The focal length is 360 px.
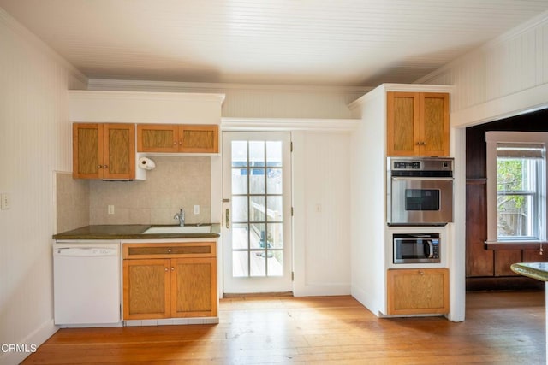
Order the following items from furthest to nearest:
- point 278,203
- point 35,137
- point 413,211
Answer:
point 278,203
point 413,211
point 35,137

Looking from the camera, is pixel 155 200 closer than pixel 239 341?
No

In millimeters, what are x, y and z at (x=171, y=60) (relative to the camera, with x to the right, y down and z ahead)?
(-976, -1168, 3436)

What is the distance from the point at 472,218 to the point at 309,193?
2.10 meters

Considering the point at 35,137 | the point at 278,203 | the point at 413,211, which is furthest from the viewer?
the point at 278,203

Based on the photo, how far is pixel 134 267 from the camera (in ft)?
11.0

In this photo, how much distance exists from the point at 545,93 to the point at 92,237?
3783mm

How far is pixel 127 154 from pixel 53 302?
151cm

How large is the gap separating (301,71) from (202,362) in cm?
287

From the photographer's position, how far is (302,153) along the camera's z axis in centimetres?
432

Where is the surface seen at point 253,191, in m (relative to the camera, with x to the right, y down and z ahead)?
(-0.25, 0.11, 4.32)

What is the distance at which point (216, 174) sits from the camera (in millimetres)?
4156

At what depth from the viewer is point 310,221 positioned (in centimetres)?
434

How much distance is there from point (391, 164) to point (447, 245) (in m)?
0.99

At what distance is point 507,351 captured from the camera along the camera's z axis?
2.88m

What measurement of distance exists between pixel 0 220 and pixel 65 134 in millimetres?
1223

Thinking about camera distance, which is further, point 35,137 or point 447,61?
point 447,61

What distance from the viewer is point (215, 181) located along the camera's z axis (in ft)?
13.6

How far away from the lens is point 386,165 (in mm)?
3506

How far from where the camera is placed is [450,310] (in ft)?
11.6

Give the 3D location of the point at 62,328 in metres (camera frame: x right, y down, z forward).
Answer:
(-1.95, 1.35, 3.33)

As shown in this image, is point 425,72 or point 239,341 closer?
point 239,341

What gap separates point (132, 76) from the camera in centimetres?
394
